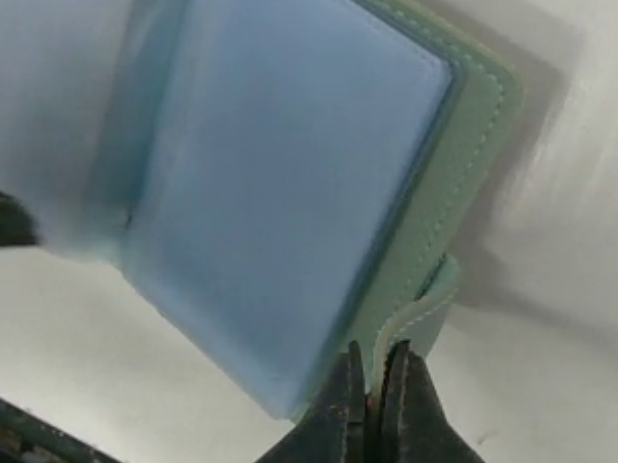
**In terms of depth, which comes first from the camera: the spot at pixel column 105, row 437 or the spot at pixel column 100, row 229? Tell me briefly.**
The spot at pixel column 100, row 229 is nearer.

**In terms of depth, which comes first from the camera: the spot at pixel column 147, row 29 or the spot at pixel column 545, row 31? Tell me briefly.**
The spot at pixel column 545, row 31 is nearer.

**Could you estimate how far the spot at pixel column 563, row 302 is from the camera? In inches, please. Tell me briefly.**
It's about 6.5 in away.

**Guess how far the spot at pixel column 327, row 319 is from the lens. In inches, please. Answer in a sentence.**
The spot at pixel column 327, row 319 sits about 6.5 in away.

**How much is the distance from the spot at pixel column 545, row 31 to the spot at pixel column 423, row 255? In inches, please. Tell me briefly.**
About 1.9 in.

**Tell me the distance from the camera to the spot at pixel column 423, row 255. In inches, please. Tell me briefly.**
Its depth is about 6.1 in.

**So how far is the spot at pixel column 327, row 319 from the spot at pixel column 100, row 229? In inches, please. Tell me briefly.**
My estimate is 2.6 in.

